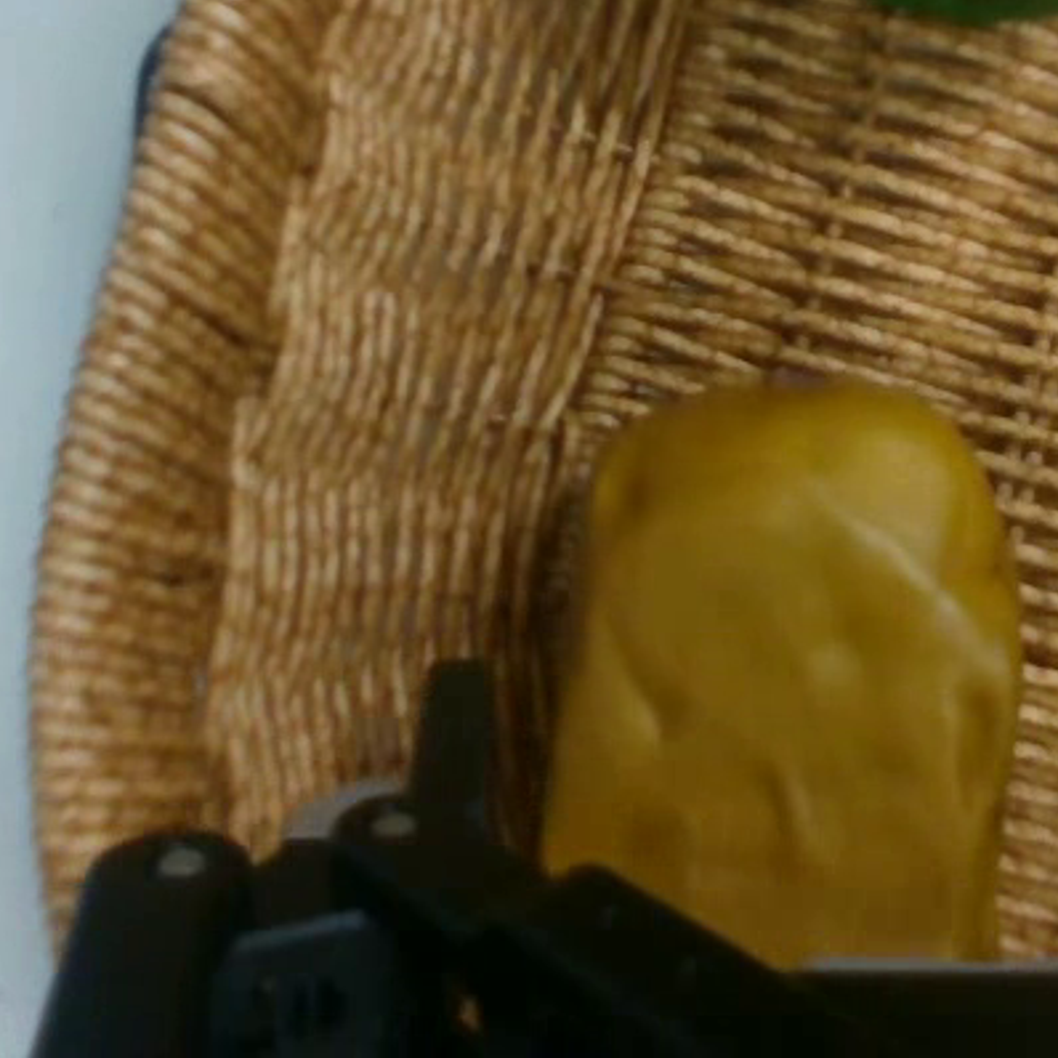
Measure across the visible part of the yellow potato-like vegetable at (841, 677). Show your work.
Real span ≈ 4.9 cm
Endpoints: (574, 653), (1016, 694)
Span in pixels = √((1016 - 574)² + (694 - 653)²) = 444 px
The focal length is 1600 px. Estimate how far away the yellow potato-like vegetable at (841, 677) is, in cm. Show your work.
Depth = focal length · real span / span in pixels = 1600 · 4.9 / 444 = 17.7 cm
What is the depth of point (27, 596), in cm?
25.5
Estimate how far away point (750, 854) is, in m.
0.175
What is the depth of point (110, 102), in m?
0.258
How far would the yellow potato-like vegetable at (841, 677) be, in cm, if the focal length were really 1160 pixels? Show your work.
Depth = focal length · real span / span in pixels = 1160 · 4.9 / 444 = 12.8 cm
